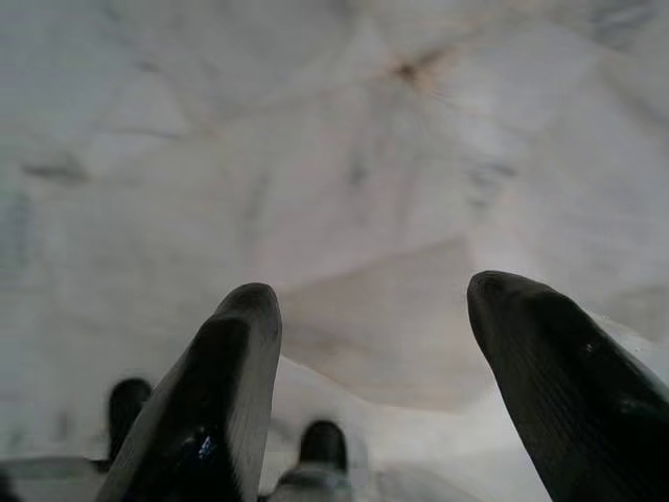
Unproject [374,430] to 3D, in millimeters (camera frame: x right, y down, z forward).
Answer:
(58, 266, 610)

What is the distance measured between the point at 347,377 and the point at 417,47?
0.61 m

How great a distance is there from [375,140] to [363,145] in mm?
25

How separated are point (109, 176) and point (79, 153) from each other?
0.238ft

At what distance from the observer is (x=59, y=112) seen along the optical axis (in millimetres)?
782

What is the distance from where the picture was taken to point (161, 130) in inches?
30.40

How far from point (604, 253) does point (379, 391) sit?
18.46 inches

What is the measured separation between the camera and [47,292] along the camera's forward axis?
72.1 centimetres

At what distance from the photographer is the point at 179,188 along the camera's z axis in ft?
2.47

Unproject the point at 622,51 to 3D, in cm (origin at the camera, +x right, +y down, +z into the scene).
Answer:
(55.8, -37.5, 82.2)

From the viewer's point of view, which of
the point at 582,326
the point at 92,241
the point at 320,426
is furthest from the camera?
the point at 92,241

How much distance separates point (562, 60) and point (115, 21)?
34.00 inches

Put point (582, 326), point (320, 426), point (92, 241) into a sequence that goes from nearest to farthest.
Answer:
point (582, 326)
point (320, 426)
point (92, 241)

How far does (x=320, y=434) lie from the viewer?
59.6 centimetres

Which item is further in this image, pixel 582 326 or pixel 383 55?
pixel 383 55

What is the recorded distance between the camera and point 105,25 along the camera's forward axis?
81.2 cm

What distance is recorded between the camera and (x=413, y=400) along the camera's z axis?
62.2 centimetres

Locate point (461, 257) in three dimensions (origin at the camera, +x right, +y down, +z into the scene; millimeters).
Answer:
(205, 19, 686)

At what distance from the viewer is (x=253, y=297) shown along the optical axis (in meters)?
0.09

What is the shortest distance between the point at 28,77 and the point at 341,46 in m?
0.59

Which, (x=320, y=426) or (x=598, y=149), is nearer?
(x=320, y=426)

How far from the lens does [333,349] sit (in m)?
0.64
